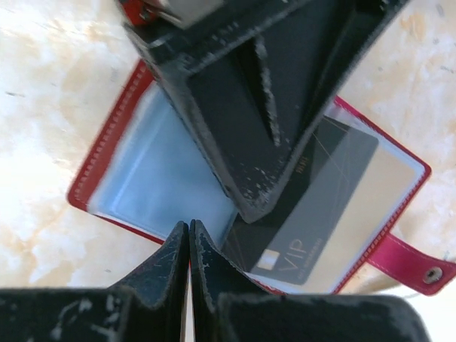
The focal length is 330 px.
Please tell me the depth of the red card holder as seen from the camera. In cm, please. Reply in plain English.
Its depth is about 15 centimeters.
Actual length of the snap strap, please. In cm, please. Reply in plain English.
Estimated 4 centimeters.
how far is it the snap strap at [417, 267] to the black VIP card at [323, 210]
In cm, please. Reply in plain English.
Best guess: 6 centimeters.
